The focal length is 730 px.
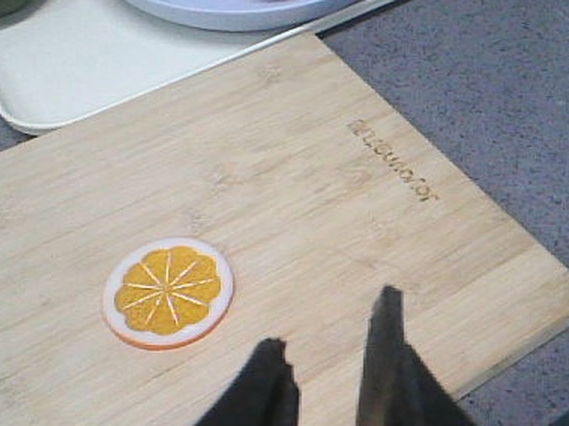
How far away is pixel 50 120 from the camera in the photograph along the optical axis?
0.43m

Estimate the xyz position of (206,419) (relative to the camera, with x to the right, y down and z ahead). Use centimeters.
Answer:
(-1.0, 2.6, 9.3)

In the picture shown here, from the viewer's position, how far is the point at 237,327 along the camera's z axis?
12.63 inches

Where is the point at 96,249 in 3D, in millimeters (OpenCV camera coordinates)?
(-87, 17, 353)

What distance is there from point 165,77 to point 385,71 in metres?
0.13

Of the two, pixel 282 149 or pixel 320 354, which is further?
pixel 282 149

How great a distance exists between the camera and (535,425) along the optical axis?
0.29 m

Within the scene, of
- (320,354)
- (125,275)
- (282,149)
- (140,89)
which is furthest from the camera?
(140,89)

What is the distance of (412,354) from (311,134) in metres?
0.29

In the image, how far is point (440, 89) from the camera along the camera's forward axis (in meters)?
0.43

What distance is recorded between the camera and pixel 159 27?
48.8 centimetres

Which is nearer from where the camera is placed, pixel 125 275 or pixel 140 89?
pixel 125 275

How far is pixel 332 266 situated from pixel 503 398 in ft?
0.31

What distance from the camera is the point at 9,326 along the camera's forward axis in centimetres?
32.8

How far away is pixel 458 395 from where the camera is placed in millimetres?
301

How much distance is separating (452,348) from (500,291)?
0.04 meters

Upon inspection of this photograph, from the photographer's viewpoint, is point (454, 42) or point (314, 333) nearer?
point (314, 333)

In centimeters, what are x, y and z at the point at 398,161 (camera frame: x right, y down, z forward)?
(5.9, -2.7, 37.6)

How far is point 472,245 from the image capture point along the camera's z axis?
0.34 m

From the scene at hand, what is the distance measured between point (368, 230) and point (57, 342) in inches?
5.76

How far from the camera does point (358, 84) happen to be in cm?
41.7

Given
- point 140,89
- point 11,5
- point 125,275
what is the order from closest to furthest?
point 125,275, point 140,89, point 11,5

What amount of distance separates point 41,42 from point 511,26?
0.30 meters
